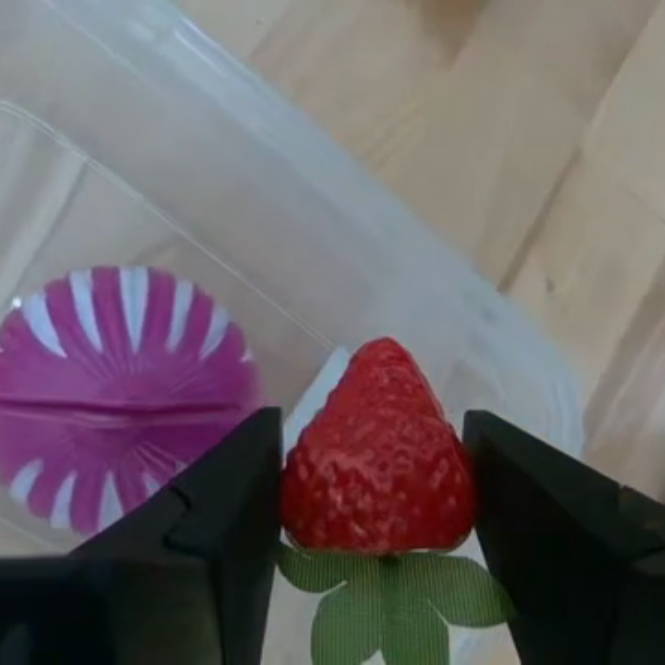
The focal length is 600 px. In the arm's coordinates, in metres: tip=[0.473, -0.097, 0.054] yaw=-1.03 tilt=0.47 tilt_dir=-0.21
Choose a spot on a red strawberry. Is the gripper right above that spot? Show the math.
Red strawberry: pixel (379, 490)
Going straight down, the gripper lands at: (383, 442)
Gap right in the image ≈ -0.011 m
Gap up in the image ≈ -0.003 m
Image right, in the arm's axes = (cos(yaw), sin(yaw)) = (cos(-1.03), sin(-1.03)) = (0.515, -0.857)
Image up, in the arm's axes = (-sin(yaw), cos(yaw)) = (0.857, 0.515)
Move = gap right · image right + gap up · image up = -0.011 · (0.515, -0.857) + (-0.003) · (0.857, 0.515) = (-0.008, 0.008) m
Goal = tip + move = (0.473, -0.097) + (-0.008, 0.008) = (0.465, -0.089) m
Length of the move = √((-0.008)² + 0.008²) = 0.011 m
Lined up (within 0.02 m)? 0.011 < 0.02, so yes
